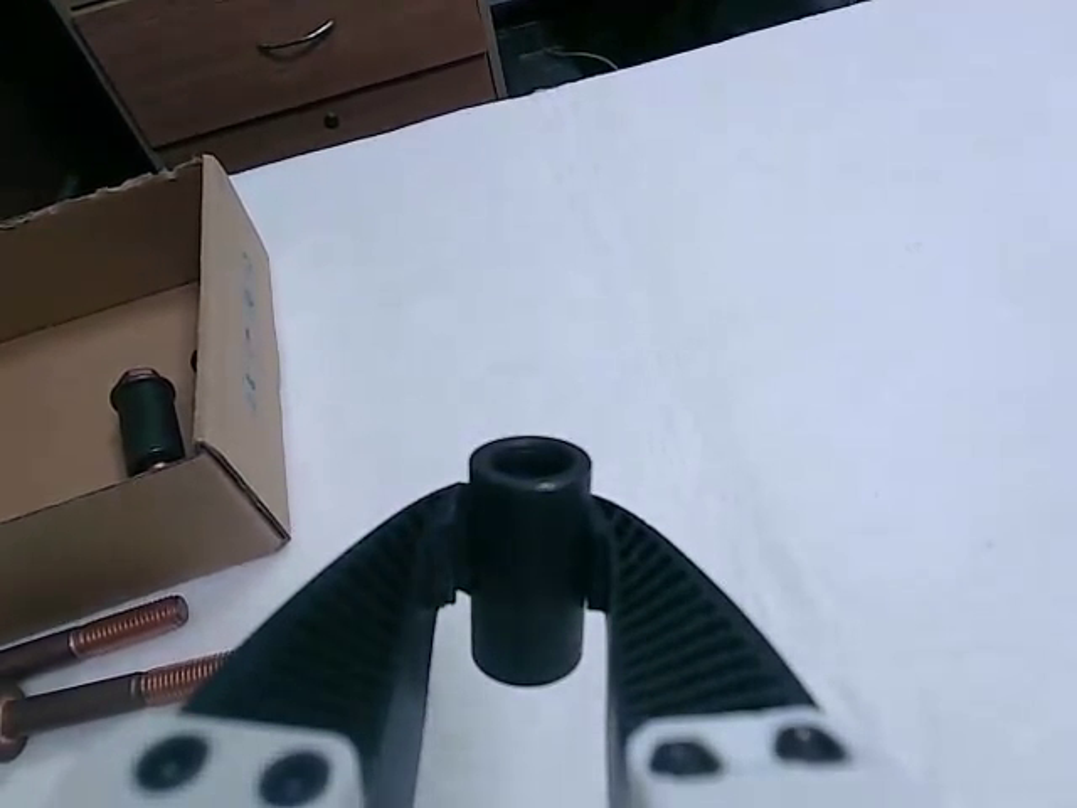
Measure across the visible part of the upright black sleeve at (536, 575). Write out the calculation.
True size ~ 4.3 cm
Endpoints: (531, 686), (544, 436)
Size in pixels = sqrt((544 - 531)**2 + (686 - 436)**2) = 250 px
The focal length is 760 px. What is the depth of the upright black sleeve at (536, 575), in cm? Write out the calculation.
Distance from the camera = focal length * true size / size in pixels = 760 * 4.3 / 250 = 13.1 cm
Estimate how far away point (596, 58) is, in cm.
126.7
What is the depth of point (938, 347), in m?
0.226
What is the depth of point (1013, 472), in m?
0.199
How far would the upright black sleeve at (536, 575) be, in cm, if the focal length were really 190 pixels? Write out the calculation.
Distance from the camera = focal length * true size / size in pixels = 190 * 4.3 / 250 = 3.3 cm
